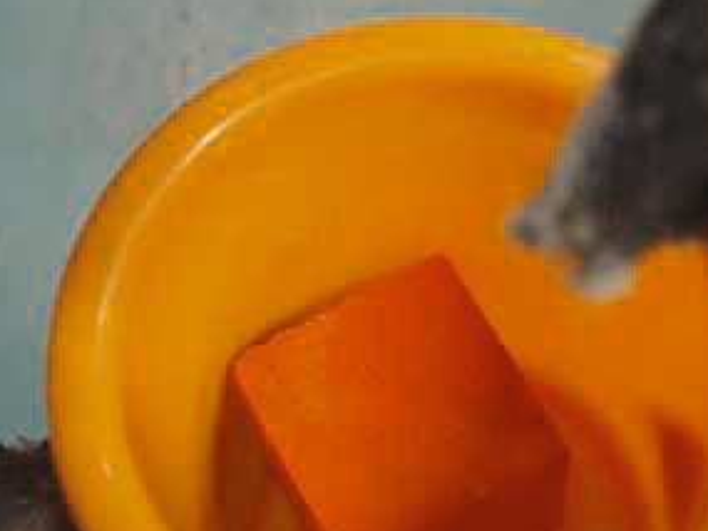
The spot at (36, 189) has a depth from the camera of 292 mm.
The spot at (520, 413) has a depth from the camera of 140 mm.
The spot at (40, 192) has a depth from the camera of 292 mm.
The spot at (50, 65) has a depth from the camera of 304 mm.
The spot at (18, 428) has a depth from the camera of 271 mm.
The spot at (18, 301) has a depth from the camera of 282 mm.
